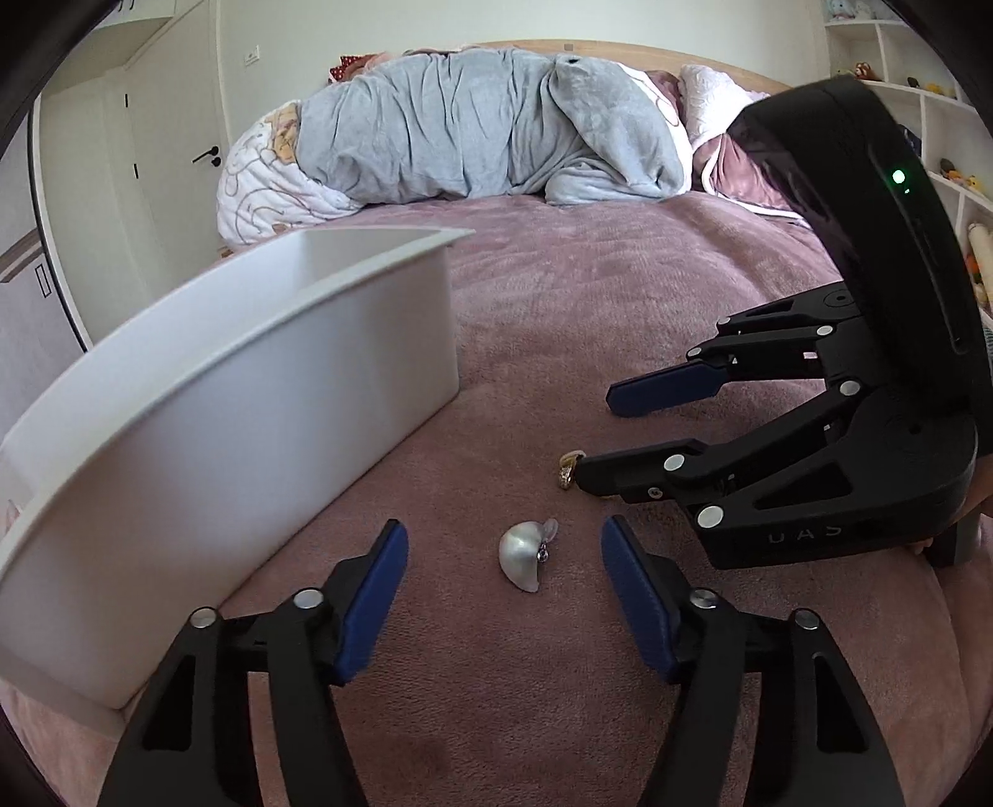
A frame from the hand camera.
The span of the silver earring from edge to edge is 1.8 cm.
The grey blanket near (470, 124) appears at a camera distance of 60.5 cm.
